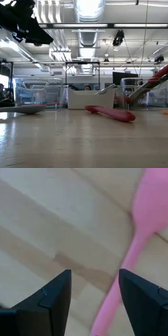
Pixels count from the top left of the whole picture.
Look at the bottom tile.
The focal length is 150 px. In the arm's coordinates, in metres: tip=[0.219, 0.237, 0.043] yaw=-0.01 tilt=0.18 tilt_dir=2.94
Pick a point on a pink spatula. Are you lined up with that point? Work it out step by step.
Pink spatula: at (145, 223)
Going straight down, the gripper lands at: (102, 253)
Offset right in the picture ≈ 0.039 m
Offset up in the picture ≈ 0.031 m
Picture right, in the arm's axes = (cos(yaw), sin(yaw)) = (cos(-0.01), sin(-0.01)) = (1.000, -0.010)
Picture up, in the arm's axes = (-sin(yaw), cos(yaw)) = (0.010, 1.000)
Move = offset right × picture right + offset up × picture up = 0.039 × (1.000, -0.010) + 0.031 × (0.010, 1.000) = (0.039, 0.031) m
Goal = tip + move = (0.219, 0.237) + (0.039, 0.031) = (0.258, 0.268) m
Distance to move = √(0.039² + 0.031²) = 0.050 m
Lined up (within 0.02 m)? 0.050 ≥ 0.02, so no
